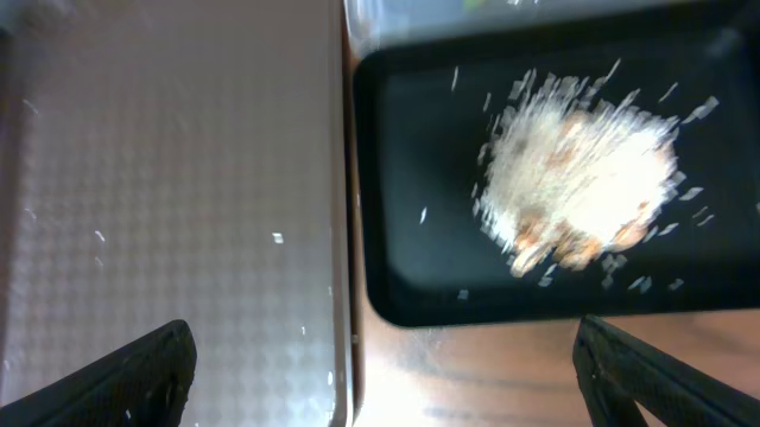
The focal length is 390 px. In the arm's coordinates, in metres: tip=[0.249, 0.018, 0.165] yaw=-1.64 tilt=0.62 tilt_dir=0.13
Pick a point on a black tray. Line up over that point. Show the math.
Black tray: pixel (442, 282)
Spot straight below the gripper: (413, 308)
Offset right in the image ≈ 0.020 m
Offset up in the image ≈ 0.017 m
Image right, in the arm's axes = (cos(yaw), sin(yaw)) = (cos(-1.64), sin(-1.64)) = (-0.069, -0.998)
Image up, in the arm's axes = (-sin(yaw), cos(yaw)) = (0.998, -0.069)
Move = offset right · image right + offset up · image up = 0.020 · (-0.069, -0.998) + 0.017 · (0.998, -0.069) = (0.016, -0.021) m
Target = tip + move = (0.249, 0.018) + (0.016, -0.021) = (0.265, -0.003) m
Length of the move = √(0.016² + (-0.021)²) = 0.026 m
Lined up to begin with (within 0.02 m)? 0.026 ≥ 0.02, so no
